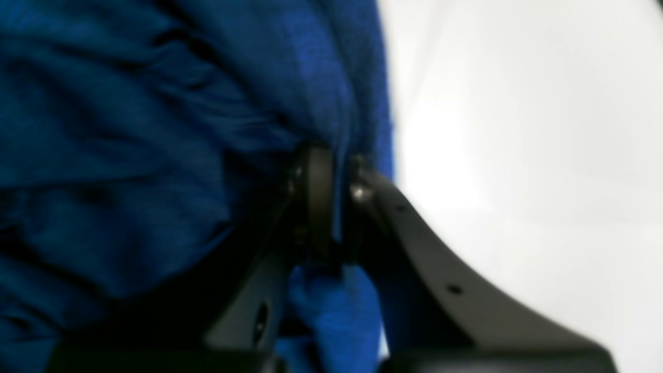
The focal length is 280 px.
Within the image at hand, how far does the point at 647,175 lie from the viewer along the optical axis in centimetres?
16.8

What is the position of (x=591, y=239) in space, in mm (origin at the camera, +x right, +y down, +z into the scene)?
(157, 32, 170)

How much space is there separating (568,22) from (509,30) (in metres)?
0.034

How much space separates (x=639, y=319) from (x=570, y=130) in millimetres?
149

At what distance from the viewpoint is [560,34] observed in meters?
0.144

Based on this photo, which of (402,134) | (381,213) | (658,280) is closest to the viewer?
(381,213)

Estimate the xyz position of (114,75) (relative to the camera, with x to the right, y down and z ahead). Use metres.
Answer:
(-0.082, -0.042, 0.106)

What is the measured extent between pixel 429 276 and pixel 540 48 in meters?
0.151

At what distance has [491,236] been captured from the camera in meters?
0.160

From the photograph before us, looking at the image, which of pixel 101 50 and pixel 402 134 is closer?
pixel 101 50

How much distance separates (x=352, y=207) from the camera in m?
0.089

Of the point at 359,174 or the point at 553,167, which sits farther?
the point at 553,167

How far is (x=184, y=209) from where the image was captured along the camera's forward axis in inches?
4.73

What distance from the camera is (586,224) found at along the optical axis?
168 millimetres

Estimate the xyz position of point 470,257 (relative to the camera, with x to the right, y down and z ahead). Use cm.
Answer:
(7.8, 4.0, 16.0)

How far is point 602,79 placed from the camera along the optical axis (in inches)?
5.97

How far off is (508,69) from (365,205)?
0.118 meters

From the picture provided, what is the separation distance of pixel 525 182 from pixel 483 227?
0.034 metres

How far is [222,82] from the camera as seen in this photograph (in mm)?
112

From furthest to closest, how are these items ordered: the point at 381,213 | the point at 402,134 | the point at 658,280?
the point at 658,280
the point at 402,134
the point at 381,213

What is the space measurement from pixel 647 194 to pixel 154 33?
0.274m

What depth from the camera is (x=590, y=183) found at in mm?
163
